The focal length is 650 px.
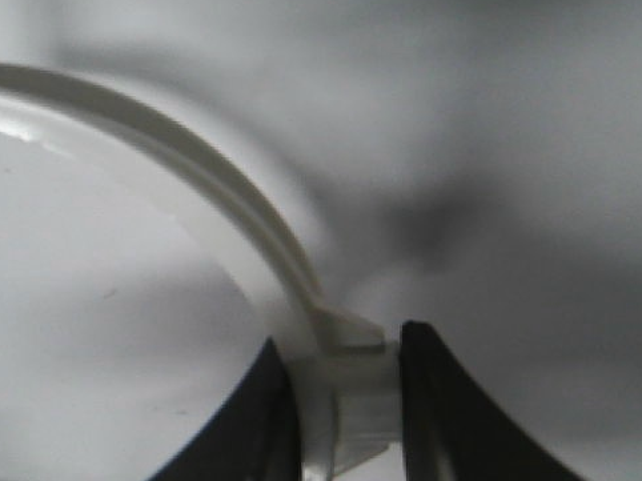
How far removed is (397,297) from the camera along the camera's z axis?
14.2cm

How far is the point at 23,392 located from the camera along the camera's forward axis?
156 mm

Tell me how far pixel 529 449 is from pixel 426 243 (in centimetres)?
6.5

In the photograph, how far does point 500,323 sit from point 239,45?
8.0cm

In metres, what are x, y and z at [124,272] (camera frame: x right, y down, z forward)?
(-0.042, 0.007, 0.144)

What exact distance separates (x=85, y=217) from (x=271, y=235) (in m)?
0.058

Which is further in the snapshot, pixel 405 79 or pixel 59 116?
pixel 405 79

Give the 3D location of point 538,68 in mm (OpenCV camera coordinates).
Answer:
(42, -33, 124)

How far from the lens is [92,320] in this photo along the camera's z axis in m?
0.149

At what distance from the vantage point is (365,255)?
0.139 meters

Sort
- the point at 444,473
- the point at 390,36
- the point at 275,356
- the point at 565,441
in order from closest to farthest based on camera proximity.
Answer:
the point at 444,473, the point at 275,356, the point at 390,36, the point at 565,441

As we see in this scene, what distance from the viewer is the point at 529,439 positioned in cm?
7.7

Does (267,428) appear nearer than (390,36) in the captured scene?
Yes

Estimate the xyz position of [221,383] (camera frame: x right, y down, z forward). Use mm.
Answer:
(-22, 32, 152)

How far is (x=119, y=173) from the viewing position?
3.60 inches

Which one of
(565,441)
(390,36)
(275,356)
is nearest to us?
(275,356)

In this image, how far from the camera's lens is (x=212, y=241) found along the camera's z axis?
95 mm

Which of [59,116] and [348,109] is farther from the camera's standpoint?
[348,109]

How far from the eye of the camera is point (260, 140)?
0.132 meters

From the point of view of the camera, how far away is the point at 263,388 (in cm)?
9.3

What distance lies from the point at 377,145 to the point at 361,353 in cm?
4.6

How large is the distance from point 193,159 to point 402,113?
0.049 m

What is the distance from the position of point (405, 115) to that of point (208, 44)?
41mm
